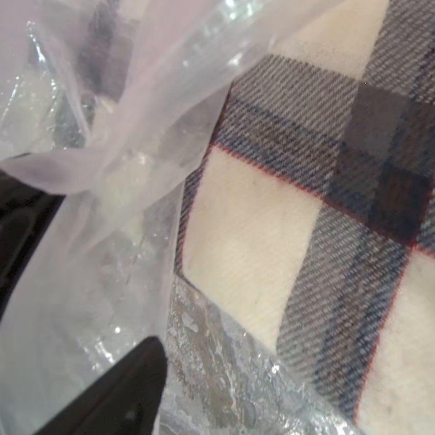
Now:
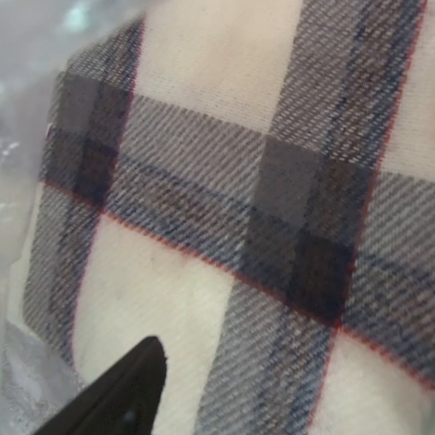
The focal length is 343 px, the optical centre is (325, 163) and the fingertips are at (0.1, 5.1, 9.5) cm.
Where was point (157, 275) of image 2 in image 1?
[257, 196]
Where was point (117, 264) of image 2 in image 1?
[224, 186]
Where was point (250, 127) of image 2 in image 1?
[346, 73]
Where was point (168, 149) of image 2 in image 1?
[272, 93]
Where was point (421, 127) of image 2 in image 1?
out of view
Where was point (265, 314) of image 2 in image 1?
[347, 233]
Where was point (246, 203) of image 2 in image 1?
[337, 139]
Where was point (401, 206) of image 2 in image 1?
out of view
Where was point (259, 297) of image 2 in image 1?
[343, 219]
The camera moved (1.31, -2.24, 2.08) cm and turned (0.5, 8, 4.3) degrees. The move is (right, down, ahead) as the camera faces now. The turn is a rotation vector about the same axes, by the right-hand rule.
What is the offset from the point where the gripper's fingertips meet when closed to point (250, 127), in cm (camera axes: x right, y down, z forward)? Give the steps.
In image 1: (346, 73)
Lens distortion: small, but non-square pixels can throw off triangulation
Depth by eye ≈ 13.4 cm
Right of the camera = (x − centre x) × depth ÷ focal length = (250 − 325) × 13.4 ÷ 343 = -2.9 cm
Down from the camera = (y − centre y) × depth ÷ focal length = (127 − 163) × 13.4 ÷ 343 = -1.4 cm
From the fingertips = (right, down, depth) − fingertips = (-2.9, -1.4, 13.4) − (0.1, 5.1, 9.5) = (-3.0, -6.5, 3.9) cm
If I closed now, would that point be between the fingertips? no
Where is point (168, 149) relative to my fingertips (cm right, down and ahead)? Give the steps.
In image 1: (272, 93)
Lens distortion: small, but non-square pixels can throw off triangulation
Depth by eye ≈ 14.9 cm
Right of the camera = (x − centre x) × depth ÷ focal length = (168 − 325) × 14.9 ÷ 343 = -6.8 cm
Down from the camera = (y − centre y) × depth ÷ focal length = (149 − 163) × 14.9 ÷ 343 = -0.6 cm
From the fingertips = (right, down, depth) − fingertips = (-6.8, -0.6, 14.9) − (0.1, 5.1, 9.5) = (-6.9, -5.7, 5.4) cm
If I closed now, would that point be between the fingertips? no
